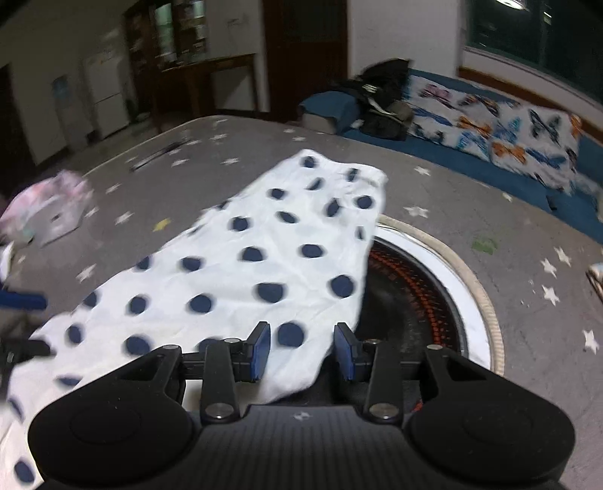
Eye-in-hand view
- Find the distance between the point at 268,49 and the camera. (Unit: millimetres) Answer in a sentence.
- It's roughly 1988 mm from the lens.
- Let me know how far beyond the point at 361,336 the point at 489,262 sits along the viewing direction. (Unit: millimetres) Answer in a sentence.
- Depth difference is 41 mm.
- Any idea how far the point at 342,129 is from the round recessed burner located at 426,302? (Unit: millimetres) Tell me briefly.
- Just about 1259 mm.
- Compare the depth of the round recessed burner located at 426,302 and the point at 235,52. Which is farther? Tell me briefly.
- Farther: the point at 235,52
